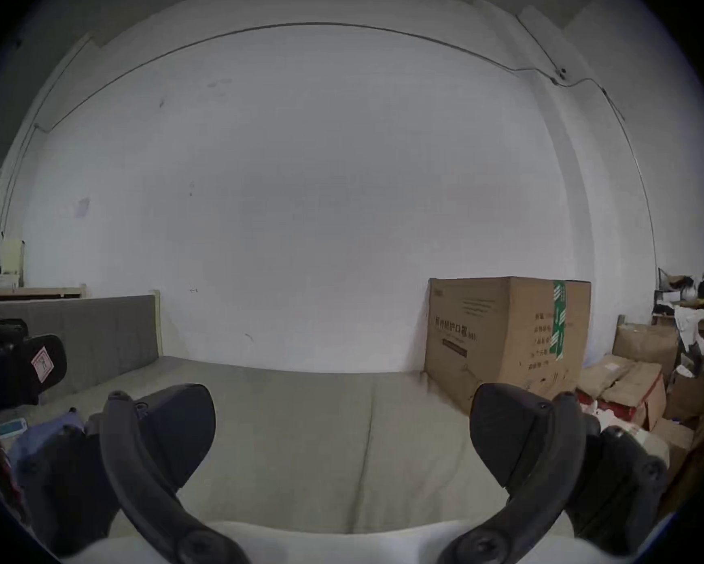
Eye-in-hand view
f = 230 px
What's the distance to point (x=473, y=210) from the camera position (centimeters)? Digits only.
117.5
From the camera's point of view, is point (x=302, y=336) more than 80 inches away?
No.
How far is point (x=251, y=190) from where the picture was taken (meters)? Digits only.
1.085
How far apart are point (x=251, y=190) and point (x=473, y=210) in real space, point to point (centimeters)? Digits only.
124.9
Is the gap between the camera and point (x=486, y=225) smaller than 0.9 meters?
No.
